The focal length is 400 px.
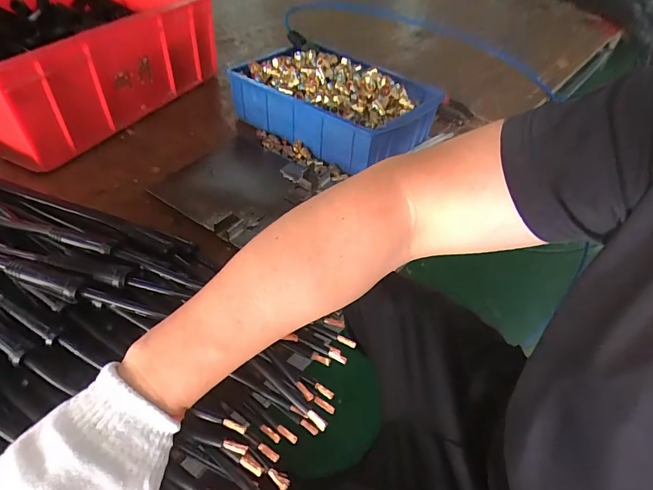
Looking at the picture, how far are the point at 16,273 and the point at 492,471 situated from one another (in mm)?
517

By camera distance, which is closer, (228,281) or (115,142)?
(228,281)

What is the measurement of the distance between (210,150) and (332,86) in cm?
20.6

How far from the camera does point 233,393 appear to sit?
0.354 metres

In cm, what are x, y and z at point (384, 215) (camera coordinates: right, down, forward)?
(4.3, -2.2, 30.0)

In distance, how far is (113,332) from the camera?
1.146 feet

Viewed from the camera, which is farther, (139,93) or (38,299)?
(139,93)

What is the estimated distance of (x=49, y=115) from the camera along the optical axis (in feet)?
1.736

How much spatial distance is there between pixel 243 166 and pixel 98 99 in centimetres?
24.7

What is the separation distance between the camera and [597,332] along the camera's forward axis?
27.1 cm

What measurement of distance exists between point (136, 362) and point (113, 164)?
388 mm

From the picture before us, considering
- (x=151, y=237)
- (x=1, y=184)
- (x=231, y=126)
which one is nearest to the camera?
(x=151, y=237)

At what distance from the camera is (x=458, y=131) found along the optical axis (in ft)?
2.462

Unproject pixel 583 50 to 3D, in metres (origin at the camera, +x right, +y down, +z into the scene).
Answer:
(0.687, -0.521, 1.072)

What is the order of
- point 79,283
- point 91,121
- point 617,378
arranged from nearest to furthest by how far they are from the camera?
point 617,378 → point 79,283 → point 91,121

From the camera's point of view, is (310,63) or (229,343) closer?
(229,343)

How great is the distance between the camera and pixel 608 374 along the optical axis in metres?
0.257

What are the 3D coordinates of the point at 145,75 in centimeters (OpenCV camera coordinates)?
(-29.3, -27.4, 64.9)

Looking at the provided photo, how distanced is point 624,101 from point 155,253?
411 millimetres

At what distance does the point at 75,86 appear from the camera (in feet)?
1.789

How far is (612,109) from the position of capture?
0.251 metres

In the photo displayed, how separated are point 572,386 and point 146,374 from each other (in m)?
0.303

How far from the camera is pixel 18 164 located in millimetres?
552
